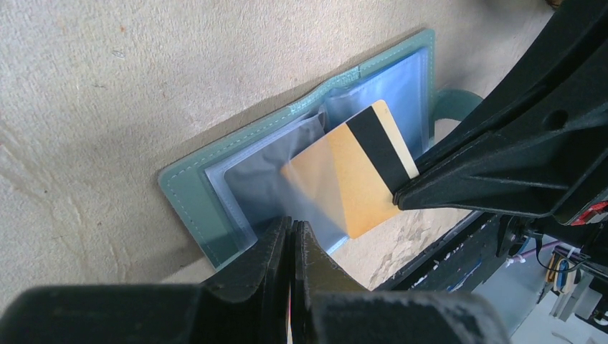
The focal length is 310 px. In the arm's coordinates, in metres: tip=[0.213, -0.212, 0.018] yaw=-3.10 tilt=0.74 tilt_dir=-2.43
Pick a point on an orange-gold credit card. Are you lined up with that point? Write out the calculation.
Orange-gold credit card: at (349, 172)
Going straight down, the gripper lands at: (279, 213)
Offset right in the image ≈ 0.031 m
Offset up in the image ≈ 0.022 m
Image right, in the arm's axes = (cos(yaw), sin(yaw)) = (cos(-3.10), sin(-3.10)) = (-0.999, -0.042)
Image up, in the arm's axes = (-sin(yaw), cos(yaw)) = (0.042, -0.999)
Move = offset right × image right + offset up × image up = 0.031 × (-0.999, -0.042) + 0.022 × (0.042, -0.999) = (-0.030, -0.023) m
New position = tip + move = (0.213, -0.212) + (-0.030, -0.023) = (0.183, -0.235) m
Length of the move = √((-0.030)² + (-0.023)²) = 0.038 m
Lined up (within 0.02 m)? 0.038 ≥ 0.02, so no
